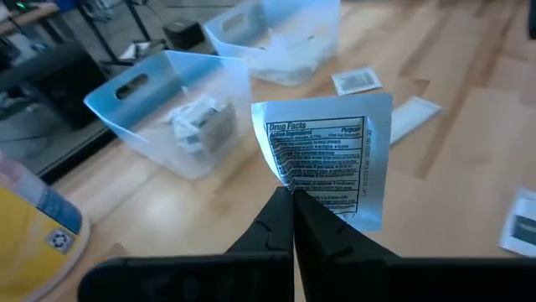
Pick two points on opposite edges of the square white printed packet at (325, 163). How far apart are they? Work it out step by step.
Actual size ≈ 4.5 cm
Endpoints: (267, 163), (388, 163)
Size in pixels = 388 - 267 = 121 px
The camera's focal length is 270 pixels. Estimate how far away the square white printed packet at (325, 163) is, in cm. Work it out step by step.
Distance from the camera = focal length · actual size / size in pixels = 270 · 4.5 / 121 = 10.0 cm
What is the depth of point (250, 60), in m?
0.432
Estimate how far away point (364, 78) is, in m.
0.367
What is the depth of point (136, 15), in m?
3.189
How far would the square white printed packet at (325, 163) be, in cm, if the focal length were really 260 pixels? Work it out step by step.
Distance from the camera = focal length · actual size / size in pixels = 260 · 4.5 / 121 = 9.7 cm
